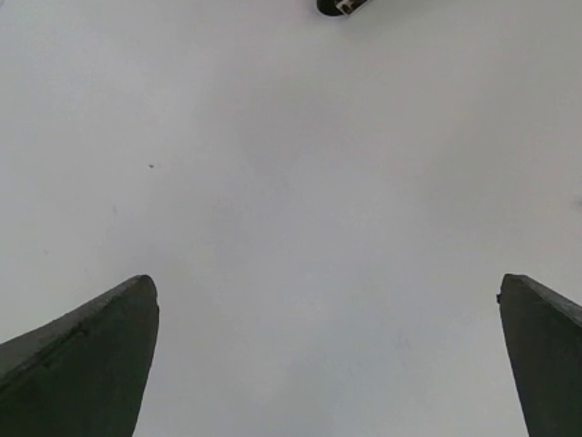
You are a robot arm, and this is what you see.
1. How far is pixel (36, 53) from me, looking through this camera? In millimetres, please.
500 millimetres.
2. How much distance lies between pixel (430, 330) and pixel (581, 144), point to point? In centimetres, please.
They're about 11.3 centimetres apart.
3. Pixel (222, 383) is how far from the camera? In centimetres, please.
Somewhere near 34.2 centimetres.
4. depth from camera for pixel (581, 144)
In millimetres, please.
Around 264 millimetres.
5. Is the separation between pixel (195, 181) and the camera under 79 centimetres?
Yes.
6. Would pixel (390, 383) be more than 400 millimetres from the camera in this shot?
No.
